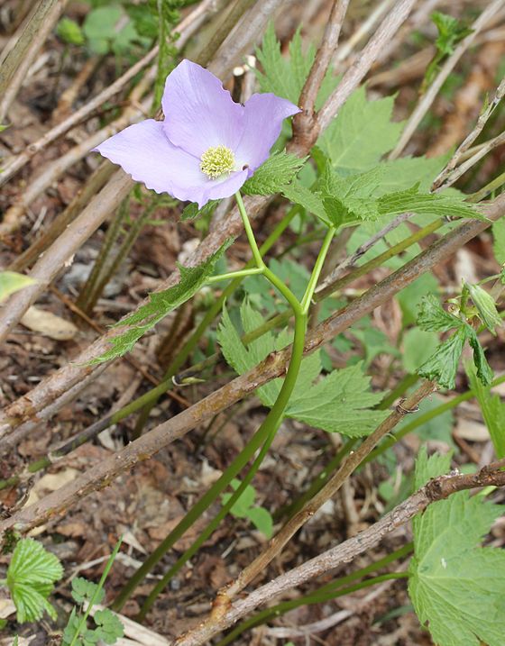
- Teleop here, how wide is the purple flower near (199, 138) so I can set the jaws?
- 7.1cm
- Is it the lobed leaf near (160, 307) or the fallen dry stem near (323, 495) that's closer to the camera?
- the lobed leaf
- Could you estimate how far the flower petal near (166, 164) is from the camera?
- 43.7cm
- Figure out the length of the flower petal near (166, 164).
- 4.9cm
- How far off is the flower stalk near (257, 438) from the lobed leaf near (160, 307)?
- 8.6cm
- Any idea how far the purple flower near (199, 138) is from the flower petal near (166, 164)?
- 1.7cm
